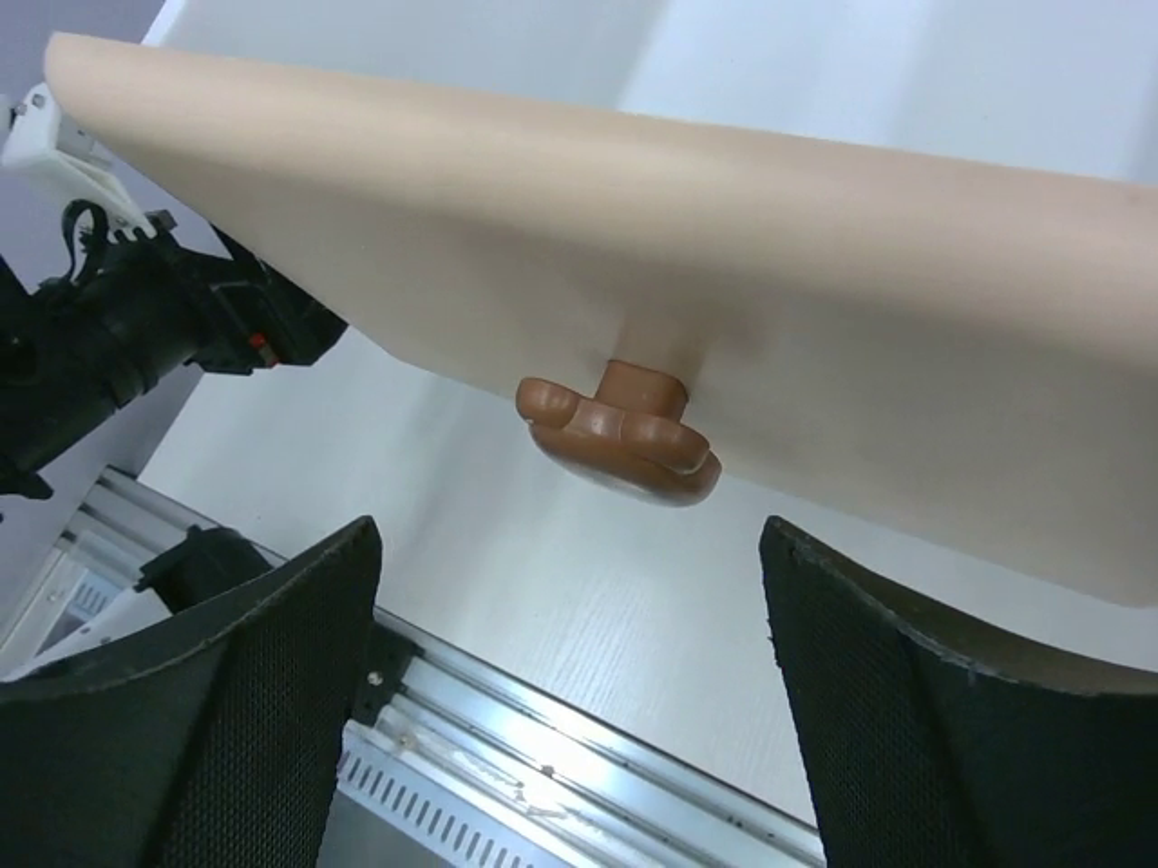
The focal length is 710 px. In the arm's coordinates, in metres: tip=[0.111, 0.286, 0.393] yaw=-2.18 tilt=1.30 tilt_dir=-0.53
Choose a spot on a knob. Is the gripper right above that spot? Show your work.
Knob: pixel (621, 431)
Where the gripper would land: (730, 683)
Offset right in the image ≈ 0.008 m (measured parallel to the ground, though from here the point appears left of the landing spot)
Offset up in the image ≈ 0.031 m
Image right, in the arm's axes = (cos(yaw), sin(yaw)) = (cos(-2.18), sin(-2.18)) = (-0.572, -0.820)
Image up, in the arm's axes = (-sin(yaw), cos(yaw)) = (0.820, -0.572)
Move = offset right * image right + offset up * image up = 0.008 * (-0.572, -0.820) + 0.031 * (0.820, -0.572) = (0.021, -0.024) m
Target = tip + move = (0.111, 0.286) + (0.021, -0.024) = (0.132, 0.262) m
Length of the move = sqrt(0.021^2 + (-0.024)^2) = 0.032 m
Lined up (within 0.02 m)? 0.032 >= 0.02, so no
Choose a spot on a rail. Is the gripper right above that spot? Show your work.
Rail: pixel (543, 762)
Where the gripper would land: (730, 683)
Offset right in the image ≈ -0.136 m
Offset up in the image ≈ -0.048 m
Image right, in the arm's axes = (cos(yaw), sin(yaw)) = (cos(-2.18), sin(-2.18)) = (-0.572, -0.820)
Image up, in the arm's axes = (-sin(yaw), cos(yaw)) = (0.820, -0.572)
Move = offset right * image right + offset up * image up = -0.136 * (-0.572, -0.820) + (-0.048) * (0.820, -0.572) = (0.038, 0.139) m
Target = tip + move = (0.111, 0.286) + (0.038, 0.139) = (0.149, 0.425) m
Length of the move = sqrt(0.038^2 + 0.139^2) = 0.144 m
Lined up (within 0.02 m)? 0.144 >= 0.02, so no
